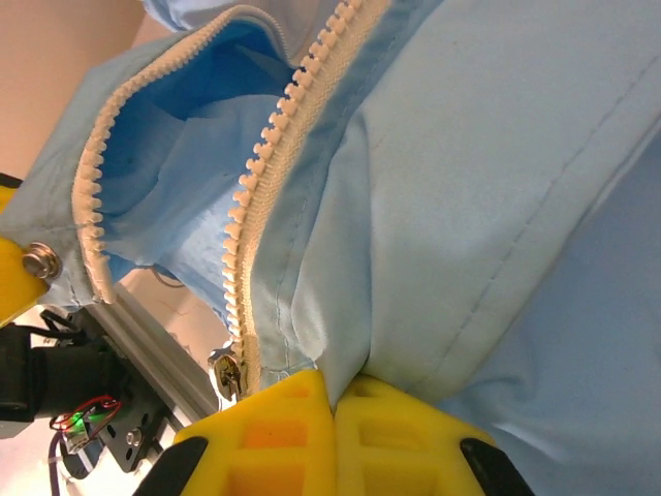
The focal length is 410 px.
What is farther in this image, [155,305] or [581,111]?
[155,305]

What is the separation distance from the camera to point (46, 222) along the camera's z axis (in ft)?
0.33

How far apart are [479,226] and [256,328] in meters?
0.06

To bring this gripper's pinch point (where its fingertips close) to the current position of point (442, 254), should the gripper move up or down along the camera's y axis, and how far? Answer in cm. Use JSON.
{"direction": "up", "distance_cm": 3.2}

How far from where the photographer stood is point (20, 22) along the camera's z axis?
0.48m

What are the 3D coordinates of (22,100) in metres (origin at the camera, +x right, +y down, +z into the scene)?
(-0.391, -0.188, 0.513)

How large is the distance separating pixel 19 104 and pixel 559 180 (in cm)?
64.4

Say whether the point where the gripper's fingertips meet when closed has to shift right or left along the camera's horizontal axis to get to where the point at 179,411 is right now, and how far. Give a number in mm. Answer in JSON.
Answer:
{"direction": "left", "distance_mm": 128}

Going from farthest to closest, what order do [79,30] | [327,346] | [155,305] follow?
[79,30], [155,305], [327,346]

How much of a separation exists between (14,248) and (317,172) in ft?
0.26

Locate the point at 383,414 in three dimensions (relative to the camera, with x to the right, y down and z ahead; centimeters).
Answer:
(1.0, 3.0, 7.2)

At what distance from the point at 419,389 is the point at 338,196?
0.04 m

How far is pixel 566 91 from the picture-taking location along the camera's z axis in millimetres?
73

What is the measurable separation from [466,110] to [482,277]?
3.3cm

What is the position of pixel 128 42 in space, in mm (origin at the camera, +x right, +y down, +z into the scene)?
(-268, -274, 538)

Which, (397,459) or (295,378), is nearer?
(397,459)

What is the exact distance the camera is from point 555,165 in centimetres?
7.1

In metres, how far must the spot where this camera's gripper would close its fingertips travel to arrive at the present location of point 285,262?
0.03

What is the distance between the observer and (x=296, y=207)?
3.71 inches

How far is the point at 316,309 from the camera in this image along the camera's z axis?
0.274 feet

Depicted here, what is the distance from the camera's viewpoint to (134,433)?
0.35 m

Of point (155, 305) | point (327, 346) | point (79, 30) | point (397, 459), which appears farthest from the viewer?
point (79, 30)

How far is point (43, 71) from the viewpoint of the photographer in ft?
1.70

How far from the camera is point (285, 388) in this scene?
0.260ft

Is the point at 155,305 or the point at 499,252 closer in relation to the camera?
the point at 499,252

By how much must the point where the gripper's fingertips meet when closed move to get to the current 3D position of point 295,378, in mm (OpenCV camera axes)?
(-8, -7, -12)

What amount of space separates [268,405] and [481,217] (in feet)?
0.17
